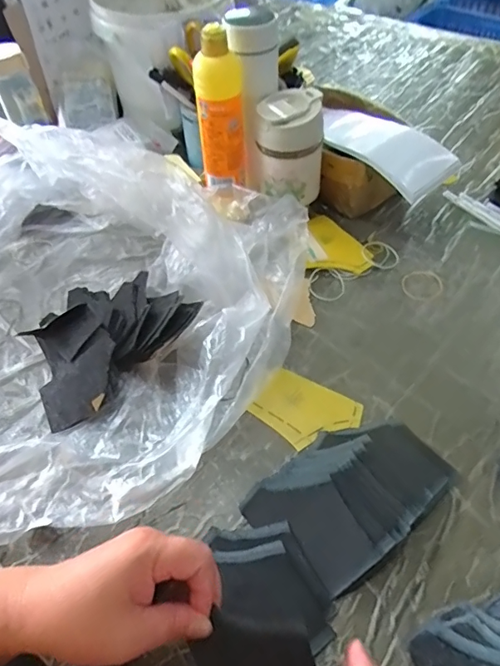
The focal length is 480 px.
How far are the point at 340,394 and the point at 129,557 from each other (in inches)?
10.54

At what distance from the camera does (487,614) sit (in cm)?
34.0

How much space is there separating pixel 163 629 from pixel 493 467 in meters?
0.31

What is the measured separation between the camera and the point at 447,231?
0.63 metres

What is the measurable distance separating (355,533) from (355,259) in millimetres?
337

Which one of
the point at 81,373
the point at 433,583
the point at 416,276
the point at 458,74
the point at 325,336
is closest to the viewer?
the point at 433,583

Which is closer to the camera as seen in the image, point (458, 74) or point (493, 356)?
point (493, 356)

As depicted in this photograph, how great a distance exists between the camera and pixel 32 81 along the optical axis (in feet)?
2.48

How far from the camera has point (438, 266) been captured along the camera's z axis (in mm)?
592

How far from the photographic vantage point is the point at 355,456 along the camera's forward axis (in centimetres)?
41.9

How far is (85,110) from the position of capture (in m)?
0.77

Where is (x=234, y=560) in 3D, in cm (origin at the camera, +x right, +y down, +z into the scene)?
(-1.2, 18.2, 38.3)

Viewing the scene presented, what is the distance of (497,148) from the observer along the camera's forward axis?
0.74 metres

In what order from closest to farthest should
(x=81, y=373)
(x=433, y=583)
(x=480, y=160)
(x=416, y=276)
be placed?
(x=433, y=583), (x=81, y=373), (x=416, y=276), (x=480, y=160)

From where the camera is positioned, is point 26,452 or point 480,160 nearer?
point 26,452

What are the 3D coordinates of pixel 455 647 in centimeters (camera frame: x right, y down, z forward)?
(14.1, 21.5, 32.7)

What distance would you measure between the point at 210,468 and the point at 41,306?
0.29 m

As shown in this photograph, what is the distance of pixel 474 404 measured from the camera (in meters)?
0.47

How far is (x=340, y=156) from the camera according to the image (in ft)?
2.01

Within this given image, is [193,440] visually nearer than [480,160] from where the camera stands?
Yes

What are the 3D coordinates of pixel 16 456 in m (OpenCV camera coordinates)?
(-0.217, 0.114, 0.442)

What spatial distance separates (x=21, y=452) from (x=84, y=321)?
0.14 meters

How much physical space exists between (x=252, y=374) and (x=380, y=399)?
0.437 ft
